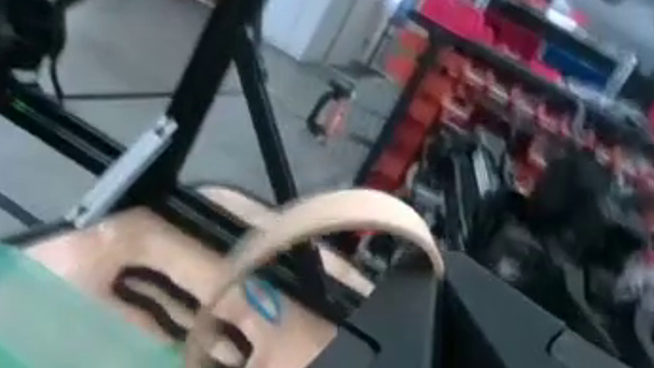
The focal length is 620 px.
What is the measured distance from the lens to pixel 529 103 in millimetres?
2228

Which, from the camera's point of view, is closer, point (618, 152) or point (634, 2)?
point (618, 152)

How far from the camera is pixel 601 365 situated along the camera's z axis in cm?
6.4

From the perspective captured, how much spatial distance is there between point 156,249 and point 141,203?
87 millimetres

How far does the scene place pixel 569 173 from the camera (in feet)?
1.711

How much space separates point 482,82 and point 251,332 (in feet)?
6.438

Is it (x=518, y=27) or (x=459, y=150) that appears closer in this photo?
(x=459, y=150)

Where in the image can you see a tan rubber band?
(311, 234)

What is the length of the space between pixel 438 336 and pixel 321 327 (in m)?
0.592

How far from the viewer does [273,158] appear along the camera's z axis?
2.218 ft

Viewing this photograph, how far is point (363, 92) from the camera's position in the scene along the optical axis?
2.702 meters

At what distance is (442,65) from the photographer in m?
2.420

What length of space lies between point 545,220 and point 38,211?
1.979 m

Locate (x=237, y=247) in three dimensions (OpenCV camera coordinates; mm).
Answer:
(-98, 71, 698)

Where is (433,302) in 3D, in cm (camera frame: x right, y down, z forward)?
(1.5, 1.6, 8.3)

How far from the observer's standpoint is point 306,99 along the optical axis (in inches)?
165.30

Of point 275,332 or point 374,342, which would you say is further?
point 275,332

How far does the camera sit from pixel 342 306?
2.244ft
